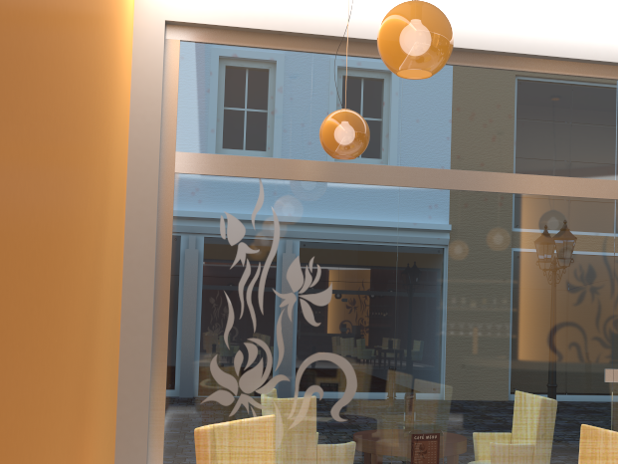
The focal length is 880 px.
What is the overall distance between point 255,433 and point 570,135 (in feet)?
10.8

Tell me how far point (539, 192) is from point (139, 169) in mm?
2802

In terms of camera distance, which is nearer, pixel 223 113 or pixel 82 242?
pixel 82 242

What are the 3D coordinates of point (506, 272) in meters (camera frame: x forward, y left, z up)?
(6.24, -1.41, -0.29)

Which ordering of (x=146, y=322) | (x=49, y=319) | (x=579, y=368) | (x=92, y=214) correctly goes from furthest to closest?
(x=579, y=368) > (x=146, y=322) > (x=92, y=214) > (x=49, y=319)

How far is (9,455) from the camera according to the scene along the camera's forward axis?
2.62m

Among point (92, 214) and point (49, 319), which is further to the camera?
point (92, 214)

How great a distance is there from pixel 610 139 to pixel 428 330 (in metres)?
1.98

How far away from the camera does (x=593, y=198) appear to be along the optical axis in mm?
6367

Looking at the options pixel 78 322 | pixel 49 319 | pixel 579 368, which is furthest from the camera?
pixel 579 368

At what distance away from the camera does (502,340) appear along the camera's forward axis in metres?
6.18

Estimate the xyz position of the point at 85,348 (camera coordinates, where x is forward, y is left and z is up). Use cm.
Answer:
(416, 103, -54)

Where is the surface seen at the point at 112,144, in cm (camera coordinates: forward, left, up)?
(504, 108, 48)

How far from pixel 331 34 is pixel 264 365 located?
7.60 ft

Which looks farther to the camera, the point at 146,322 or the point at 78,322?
the point at 146,322

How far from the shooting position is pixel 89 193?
4.13m

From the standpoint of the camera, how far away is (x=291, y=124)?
616cm

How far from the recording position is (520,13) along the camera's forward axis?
20.8ft

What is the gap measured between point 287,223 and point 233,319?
745 mm

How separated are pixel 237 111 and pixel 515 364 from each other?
264cm

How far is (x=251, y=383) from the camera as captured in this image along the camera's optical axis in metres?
5.96

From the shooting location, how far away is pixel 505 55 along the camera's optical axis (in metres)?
6.38

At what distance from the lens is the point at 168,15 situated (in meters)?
6.05
